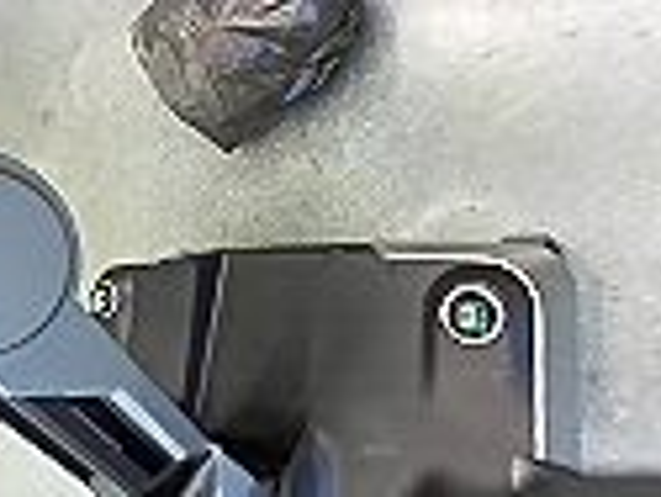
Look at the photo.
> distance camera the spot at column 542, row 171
around 679 millimeters
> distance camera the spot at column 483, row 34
around 720 millimeters
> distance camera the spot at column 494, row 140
around 709 millimeters
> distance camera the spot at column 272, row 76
around 740 millimeters
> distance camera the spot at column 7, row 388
around 279 millimeters
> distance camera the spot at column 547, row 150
around 677 millimeters
